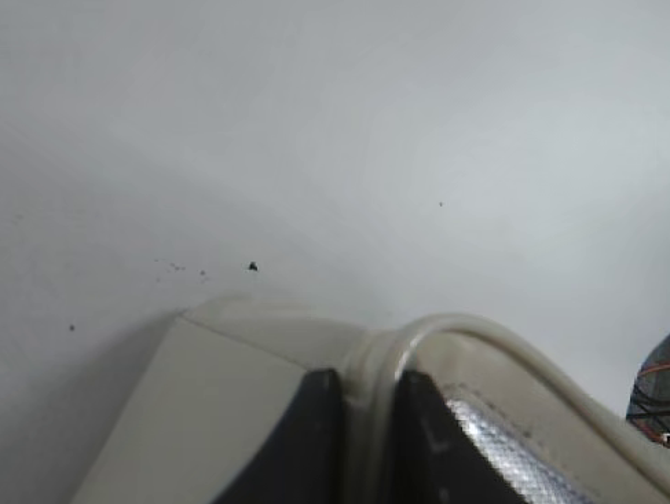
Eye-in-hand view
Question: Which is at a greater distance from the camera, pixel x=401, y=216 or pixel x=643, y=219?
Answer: pixel x=643, y=219

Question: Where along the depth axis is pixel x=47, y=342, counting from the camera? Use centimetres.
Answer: 24.1

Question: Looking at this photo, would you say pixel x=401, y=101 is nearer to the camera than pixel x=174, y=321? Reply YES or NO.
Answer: NO.

